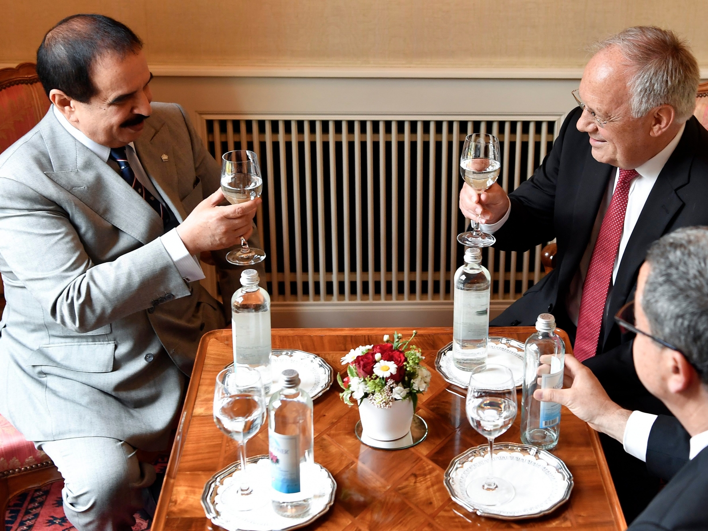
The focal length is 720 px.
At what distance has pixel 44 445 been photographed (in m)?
1.74

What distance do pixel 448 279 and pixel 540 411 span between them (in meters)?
1.84

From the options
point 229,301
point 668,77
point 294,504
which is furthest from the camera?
point 229,301

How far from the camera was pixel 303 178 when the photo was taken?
3.00 m

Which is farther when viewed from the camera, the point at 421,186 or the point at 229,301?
the point at 421,186

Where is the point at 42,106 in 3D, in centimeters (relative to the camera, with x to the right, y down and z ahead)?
(-94, -48, 220)

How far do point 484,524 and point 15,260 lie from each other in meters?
1.24

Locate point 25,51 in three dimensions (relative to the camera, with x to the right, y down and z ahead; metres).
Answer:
(-1.24, -0.81, 2.74)

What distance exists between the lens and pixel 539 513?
1151mm

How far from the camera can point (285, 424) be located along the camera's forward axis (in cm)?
117

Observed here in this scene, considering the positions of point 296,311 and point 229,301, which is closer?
point 229,301

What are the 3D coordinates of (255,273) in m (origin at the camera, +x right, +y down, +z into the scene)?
(-0.19, 0.02, 1.41)

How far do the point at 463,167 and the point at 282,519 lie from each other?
0.94 meters

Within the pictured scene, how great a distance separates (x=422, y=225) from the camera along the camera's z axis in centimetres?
306

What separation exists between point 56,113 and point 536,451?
4.63 feet

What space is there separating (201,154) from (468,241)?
955 mm

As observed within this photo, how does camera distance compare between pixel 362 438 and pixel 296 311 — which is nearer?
pixel 362 438

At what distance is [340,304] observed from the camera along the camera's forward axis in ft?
10.4

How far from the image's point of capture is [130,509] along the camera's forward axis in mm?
1731

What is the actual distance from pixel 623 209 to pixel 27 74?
5.85 feet

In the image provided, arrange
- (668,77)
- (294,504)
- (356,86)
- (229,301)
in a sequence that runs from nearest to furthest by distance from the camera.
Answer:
(294,504) → (668,77) → (229,301) → (356,86)

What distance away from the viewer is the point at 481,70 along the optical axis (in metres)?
2.74

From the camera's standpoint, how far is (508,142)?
112 inches
